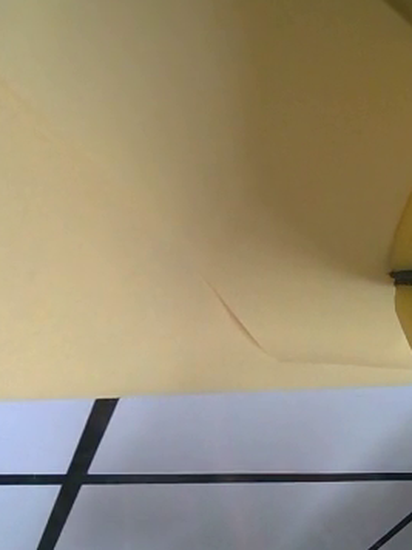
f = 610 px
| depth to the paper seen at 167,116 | 69 millimetres |
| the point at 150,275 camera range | 85 millimetres |
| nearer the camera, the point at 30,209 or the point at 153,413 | The point at 30,209 |
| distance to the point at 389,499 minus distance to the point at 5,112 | 95 millimetres |
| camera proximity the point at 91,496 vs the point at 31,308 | The point at 31,308 |
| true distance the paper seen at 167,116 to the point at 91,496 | 88 millimetres |
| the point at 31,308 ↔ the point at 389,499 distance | 118 millimetres |
